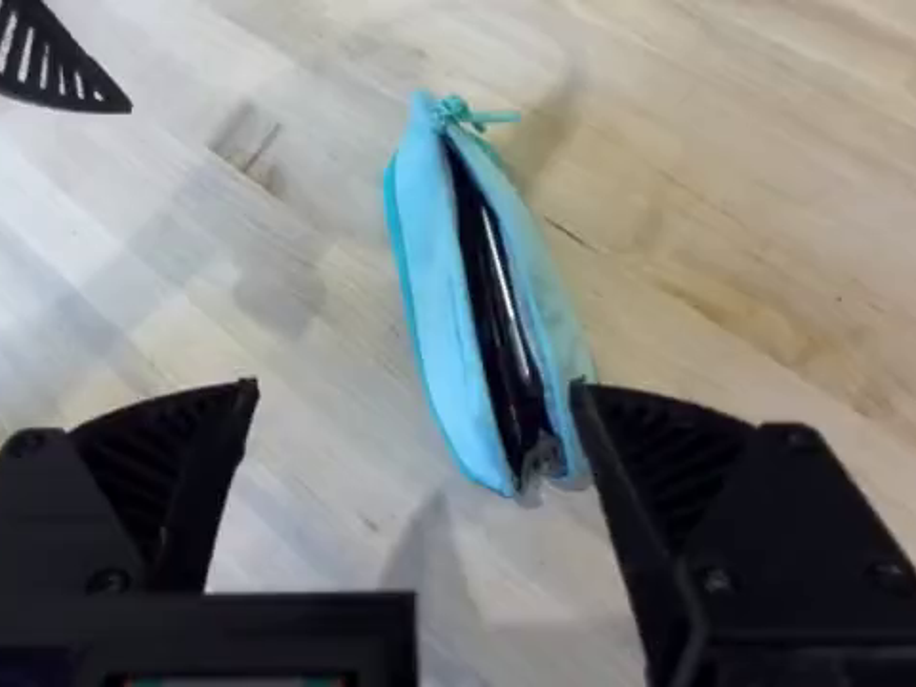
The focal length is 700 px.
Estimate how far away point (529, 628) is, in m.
0.364
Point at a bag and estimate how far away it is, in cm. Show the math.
Position in the image: (502, 352)
Edges: (421, 91), (539, 472)
Apparent size = √((539 − 421)² + (472 − 91)²) = 399 px
True size ≈ 21.1 cm
Distance from the camera = focal length × true size / apparent size = 700 × 21.1 / 399 = 37.0 cm
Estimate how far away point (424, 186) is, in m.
0.376
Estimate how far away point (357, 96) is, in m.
0.495
